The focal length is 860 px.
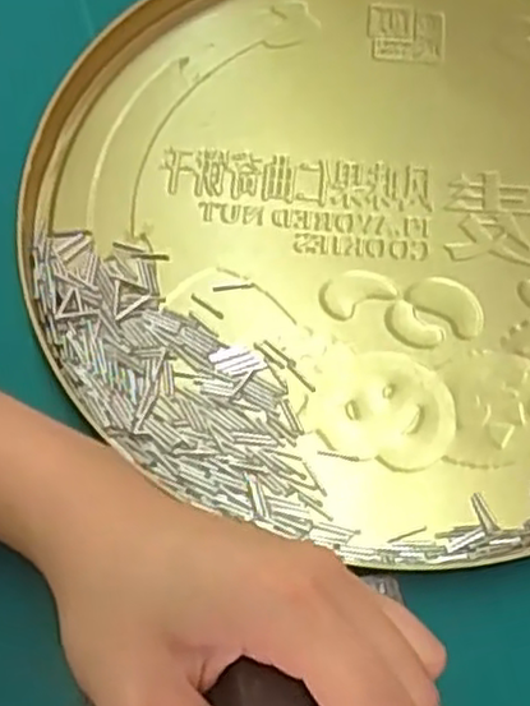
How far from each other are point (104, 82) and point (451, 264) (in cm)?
17.6

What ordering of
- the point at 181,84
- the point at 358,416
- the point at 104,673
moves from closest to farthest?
the point at 104,673, the point at 358,416, the point at 181,84

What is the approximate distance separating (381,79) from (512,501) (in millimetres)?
205

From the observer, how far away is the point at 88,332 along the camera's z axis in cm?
34.2

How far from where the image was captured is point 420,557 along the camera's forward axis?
0.299m

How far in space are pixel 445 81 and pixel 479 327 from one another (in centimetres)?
12.8

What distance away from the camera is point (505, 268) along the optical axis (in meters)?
0.349

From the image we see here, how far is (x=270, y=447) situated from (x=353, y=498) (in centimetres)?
3.7

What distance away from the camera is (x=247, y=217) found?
1.203ft

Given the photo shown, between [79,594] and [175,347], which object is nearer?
[79,594]

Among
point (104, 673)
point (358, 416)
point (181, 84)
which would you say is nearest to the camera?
point (104, 673)

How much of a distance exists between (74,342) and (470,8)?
246 mm

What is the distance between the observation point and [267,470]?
316 millimetres

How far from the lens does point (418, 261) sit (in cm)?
35.5

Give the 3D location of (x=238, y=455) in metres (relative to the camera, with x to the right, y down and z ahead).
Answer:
(-0.009, 0.039, 0.319)

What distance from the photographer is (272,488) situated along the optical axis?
31.3 cm

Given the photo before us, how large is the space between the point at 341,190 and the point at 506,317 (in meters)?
0.089

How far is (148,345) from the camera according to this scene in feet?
1.116

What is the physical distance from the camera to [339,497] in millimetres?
312

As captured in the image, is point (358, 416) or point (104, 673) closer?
point (104, 673)

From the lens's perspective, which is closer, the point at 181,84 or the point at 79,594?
the point at 79,594

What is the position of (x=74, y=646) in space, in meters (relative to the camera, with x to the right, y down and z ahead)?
(-0.052, 0.082, 0.237)

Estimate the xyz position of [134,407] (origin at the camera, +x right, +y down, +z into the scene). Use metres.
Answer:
(-0.048, 0.022, 0.328)
